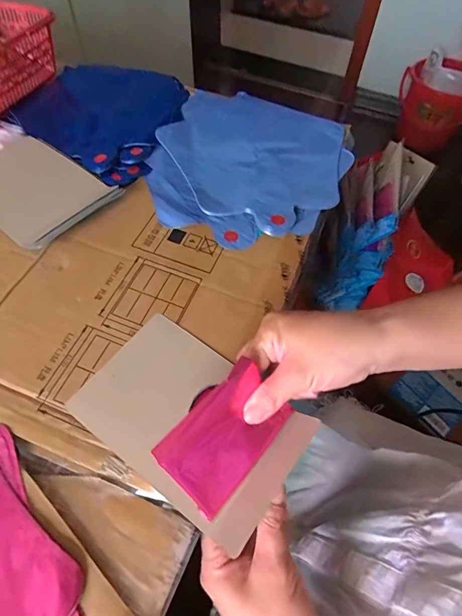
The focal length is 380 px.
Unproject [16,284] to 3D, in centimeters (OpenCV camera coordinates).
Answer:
(-20.7, -2.3, 36.6)

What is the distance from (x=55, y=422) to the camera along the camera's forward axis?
0.988ft

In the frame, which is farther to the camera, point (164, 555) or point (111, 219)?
point (111, 219)

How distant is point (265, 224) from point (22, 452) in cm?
30.7

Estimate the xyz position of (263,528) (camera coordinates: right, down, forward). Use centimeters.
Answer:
(2.3, 15.5, 26.5)

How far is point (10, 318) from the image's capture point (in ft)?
1.131

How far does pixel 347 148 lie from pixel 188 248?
268 mm

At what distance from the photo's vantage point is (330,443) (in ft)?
1.576

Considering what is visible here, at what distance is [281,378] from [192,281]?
15.1 cm

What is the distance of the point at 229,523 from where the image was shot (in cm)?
26.8

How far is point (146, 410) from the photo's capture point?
0.311 meters

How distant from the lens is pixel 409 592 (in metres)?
0.249

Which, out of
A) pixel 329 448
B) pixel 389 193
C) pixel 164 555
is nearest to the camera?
pixel 164 555

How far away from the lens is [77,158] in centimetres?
46.6

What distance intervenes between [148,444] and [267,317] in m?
0.136

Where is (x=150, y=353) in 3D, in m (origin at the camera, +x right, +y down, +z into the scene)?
(-0.071, 0.040, 0.335)

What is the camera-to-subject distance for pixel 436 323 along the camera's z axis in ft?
0.891

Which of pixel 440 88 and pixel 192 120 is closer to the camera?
pixel 192 120

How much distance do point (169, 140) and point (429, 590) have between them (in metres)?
0.505

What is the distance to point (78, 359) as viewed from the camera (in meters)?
0.330

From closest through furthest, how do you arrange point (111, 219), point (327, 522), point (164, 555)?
1. point (164, 555)
2. point (327, 522)
3. point (111, 219)

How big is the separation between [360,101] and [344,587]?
2.277m

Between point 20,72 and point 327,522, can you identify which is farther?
point 20,72
